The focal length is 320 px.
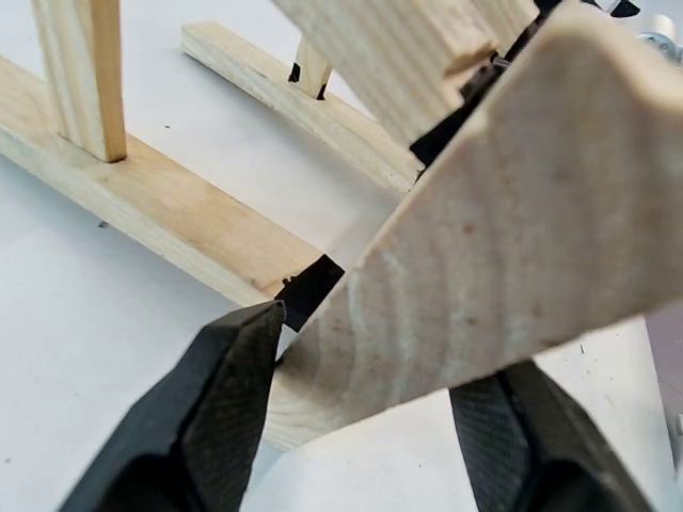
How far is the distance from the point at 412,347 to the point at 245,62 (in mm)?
250

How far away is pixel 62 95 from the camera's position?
12.1 cm

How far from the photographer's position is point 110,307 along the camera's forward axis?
0.124 metres

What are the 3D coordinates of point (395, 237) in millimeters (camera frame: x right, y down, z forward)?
(8, -8, 58)

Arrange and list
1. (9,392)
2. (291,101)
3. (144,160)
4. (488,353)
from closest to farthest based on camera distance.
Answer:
(488,353)
(9,392)
(144,160)
(291,101)

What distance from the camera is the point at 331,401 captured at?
8.6cm

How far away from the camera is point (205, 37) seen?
0.230 m

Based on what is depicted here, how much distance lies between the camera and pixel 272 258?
0.419 feet

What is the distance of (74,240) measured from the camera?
131 mm

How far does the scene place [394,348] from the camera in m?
0.068

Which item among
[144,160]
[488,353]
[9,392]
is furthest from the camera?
[144,160]

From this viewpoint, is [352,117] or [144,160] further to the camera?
[352,117]

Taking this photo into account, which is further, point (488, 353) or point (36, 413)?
point (36, 413)

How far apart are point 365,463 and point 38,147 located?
0.180 meters

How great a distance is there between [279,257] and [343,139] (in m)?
0.145

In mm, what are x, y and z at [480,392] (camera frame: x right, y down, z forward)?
(26, 22, 65)

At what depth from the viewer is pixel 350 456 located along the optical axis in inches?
5.08

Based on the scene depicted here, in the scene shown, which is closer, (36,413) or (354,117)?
(36,413)

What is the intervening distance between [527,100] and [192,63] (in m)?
0.285

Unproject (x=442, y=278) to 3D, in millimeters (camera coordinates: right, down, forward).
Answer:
(16, 0, 58)

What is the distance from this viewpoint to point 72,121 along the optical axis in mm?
127

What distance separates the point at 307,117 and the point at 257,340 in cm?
21.0

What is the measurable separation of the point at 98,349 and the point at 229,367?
0.287 ft
